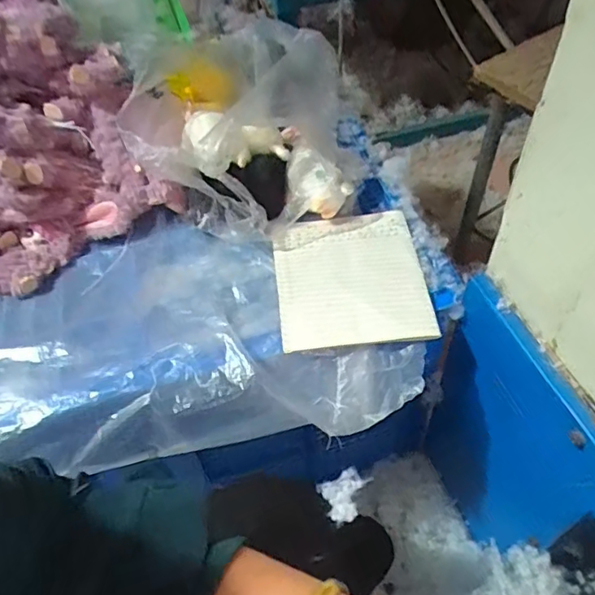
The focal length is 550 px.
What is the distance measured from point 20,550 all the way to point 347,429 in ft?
1.208

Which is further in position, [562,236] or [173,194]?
[173,194]

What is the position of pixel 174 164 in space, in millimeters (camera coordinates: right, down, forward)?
(-139, -151, 628)

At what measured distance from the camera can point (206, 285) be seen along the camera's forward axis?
65.8cm

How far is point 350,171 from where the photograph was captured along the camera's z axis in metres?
0.751

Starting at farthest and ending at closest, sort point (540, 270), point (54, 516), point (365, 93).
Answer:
1. point (365, 93)
2. point (540, 270)
3. point (54, 516)

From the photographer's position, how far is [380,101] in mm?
1734

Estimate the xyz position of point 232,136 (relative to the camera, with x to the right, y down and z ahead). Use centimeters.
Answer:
(-7.6, -18.8, 64.8)

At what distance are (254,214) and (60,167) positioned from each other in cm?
25.7

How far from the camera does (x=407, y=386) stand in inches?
23.57

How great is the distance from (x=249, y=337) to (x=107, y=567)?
1.108 ft

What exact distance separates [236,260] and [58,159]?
0.263m

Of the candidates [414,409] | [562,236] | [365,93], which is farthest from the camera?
[365,93]

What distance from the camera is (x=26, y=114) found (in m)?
0.692

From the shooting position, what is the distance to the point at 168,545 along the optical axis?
0.307 meters

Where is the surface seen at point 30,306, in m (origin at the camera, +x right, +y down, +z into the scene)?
(-0.325, 0.010, 0.674)

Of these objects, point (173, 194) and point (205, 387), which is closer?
point (205, 387)

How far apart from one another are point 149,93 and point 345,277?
0.344 m

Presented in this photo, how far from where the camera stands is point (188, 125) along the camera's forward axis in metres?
0.734

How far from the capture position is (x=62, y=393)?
0.573 metres

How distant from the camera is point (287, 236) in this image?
688 mm

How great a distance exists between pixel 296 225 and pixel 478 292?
0.764ft

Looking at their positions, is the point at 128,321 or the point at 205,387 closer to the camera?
the point at 205,387
